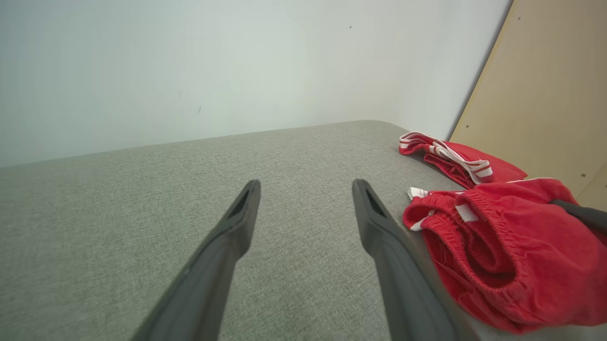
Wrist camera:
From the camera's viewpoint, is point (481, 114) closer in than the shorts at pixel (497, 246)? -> Nope.
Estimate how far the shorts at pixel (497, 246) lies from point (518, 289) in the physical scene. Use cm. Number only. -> 3.5
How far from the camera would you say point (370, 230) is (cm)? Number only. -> 8.5
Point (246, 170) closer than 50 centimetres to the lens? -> Yep.
